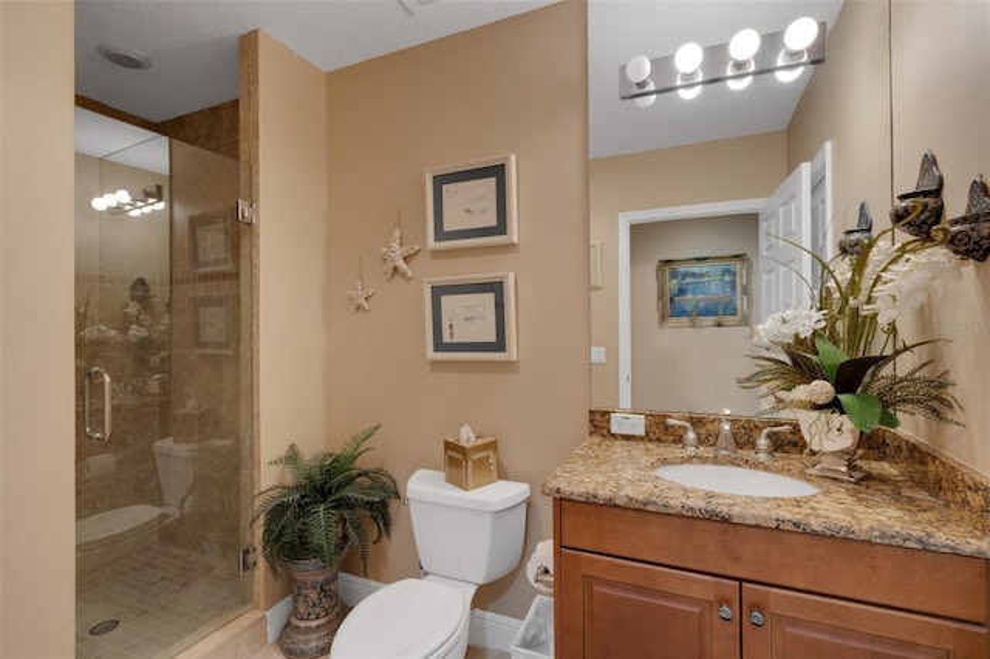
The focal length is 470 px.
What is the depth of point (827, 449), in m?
1.240
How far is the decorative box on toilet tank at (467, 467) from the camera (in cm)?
178.0
